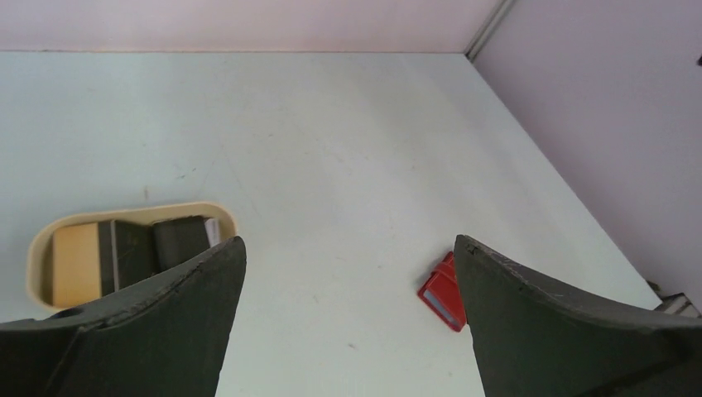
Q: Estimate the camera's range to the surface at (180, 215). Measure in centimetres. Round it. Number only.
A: 42
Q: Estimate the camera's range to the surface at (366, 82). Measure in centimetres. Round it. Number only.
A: 72
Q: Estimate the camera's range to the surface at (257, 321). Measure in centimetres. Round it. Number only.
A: 41
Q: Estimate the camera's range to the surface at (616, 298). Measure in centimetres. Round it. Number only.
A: 63
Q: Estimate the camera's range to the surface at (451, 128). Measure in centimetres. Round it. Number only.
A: 73
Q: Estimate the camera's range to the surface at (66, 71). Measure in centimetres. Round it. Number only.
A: 50
